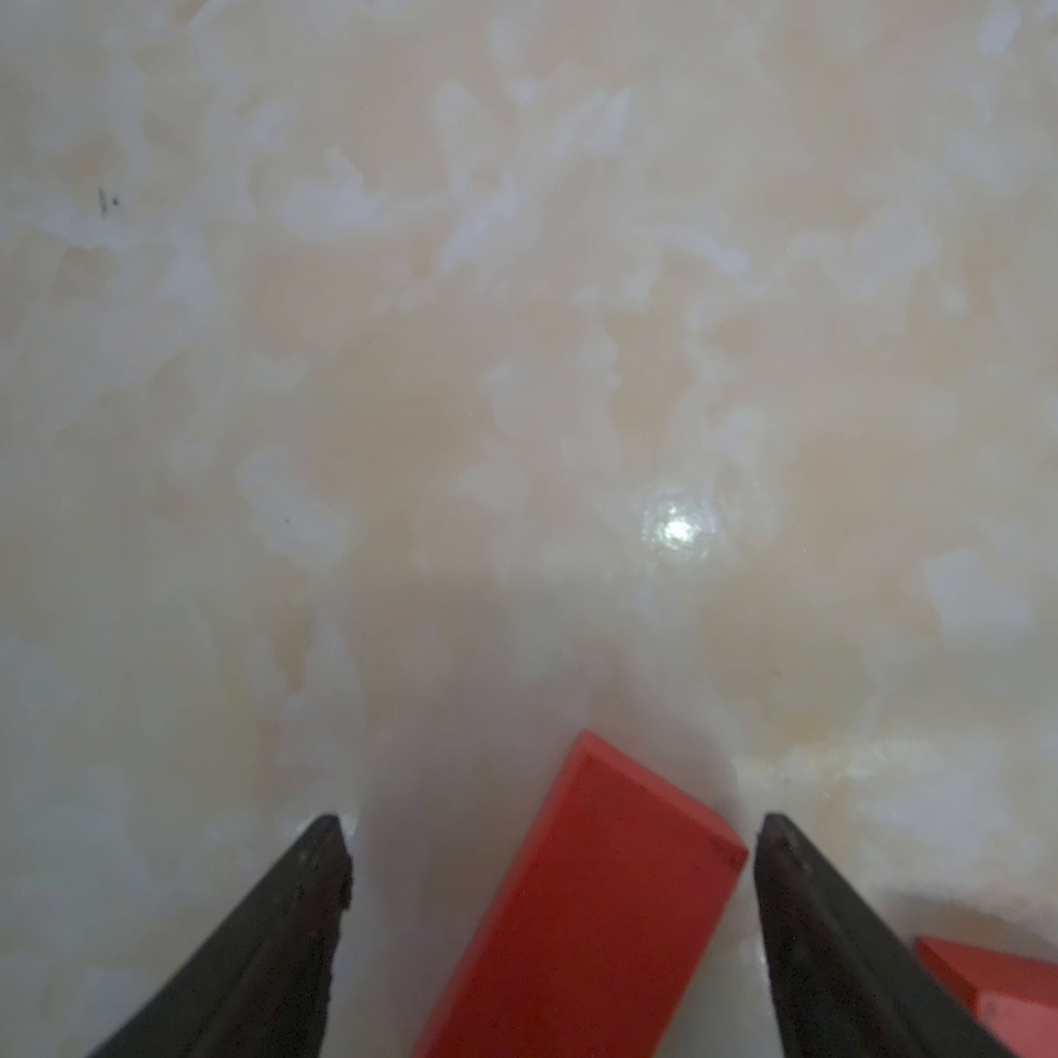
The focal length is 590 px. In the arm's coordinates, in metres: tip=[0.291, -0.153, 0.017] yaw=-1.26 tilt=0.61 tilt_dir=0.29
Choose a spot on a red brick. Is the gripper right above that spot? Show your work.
Red brick: at (595, 915)
Spot straight below the gripper: (554, 850)
Error right in the image ≈ 0.006 m
Error up in the image ≈ -0.005 m
Image right, in the arm's axes = (cos(yaw), sin(yaw)) = (cos(-1.26), sin(-1.26)) = (0.306, -0.952)
Image up, in the arm's axes = (-sin(yaw), cos(yaw)) = (0.952, 0.306)
Move = error right × image right + error up × image up = 0.006 × (0.306, -0.952) + (-0.005) × (0.952, 0.306) = (-0.003, -0.007) m
New position = tip + move = (0.291, -0.153) + (-0.003, -0.007) = (0.288, -0.160) m
Distance to move = √((-0.003)² + (-0.007)²) = 0.008 m
Lined up (within 0.02 m)? 0.008 < 0.02, so yes
